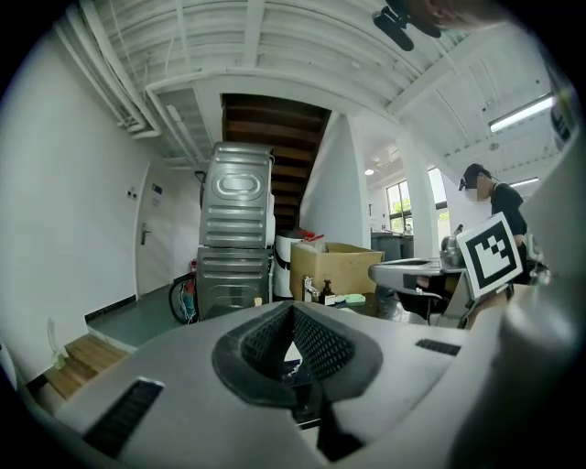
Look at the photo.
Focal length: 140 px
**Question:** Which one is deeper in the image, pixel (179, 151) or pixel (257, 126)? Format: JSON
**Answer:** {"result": "pixel (179, 151)"}

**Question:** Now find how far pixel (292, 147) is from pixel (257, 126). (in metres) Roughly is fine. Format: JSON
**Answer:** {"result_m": 0.5}

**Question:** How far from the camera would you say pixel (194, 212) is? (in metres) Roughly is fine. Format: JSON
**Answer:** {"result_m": 3.1}

